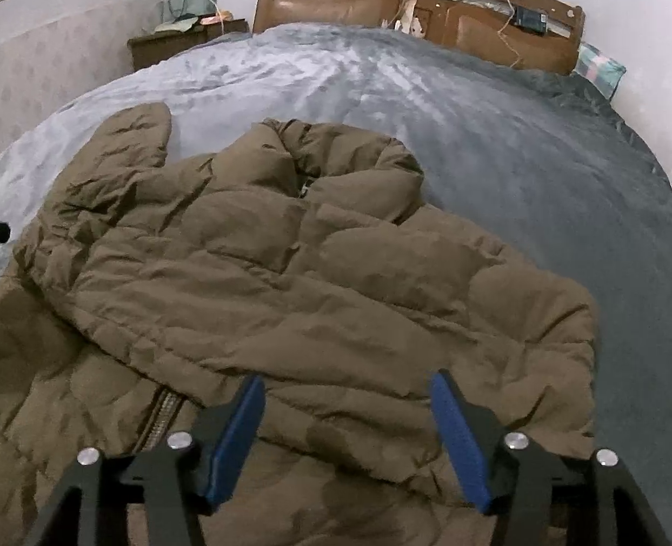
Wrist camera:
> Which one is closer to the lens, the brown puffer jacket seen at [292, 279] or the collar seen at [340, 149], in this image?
Closer: the brown puffer jacket
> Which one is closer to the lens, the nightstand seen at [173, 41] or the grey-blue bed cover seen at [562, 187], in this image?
Closer: the grey-blue bed cover
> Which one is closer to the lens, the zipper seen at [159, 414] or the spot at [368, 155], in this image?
Closer: the zipper seen at [159, 414]
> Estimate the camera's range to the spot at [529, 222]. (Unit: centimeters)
Somewhere near 33.9 cm.
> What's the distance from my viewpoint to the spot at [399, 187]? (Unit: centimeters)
Somewhere near 29.0 cm.
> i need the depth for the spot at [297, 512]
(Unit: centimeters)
11.6 cm from the camera.
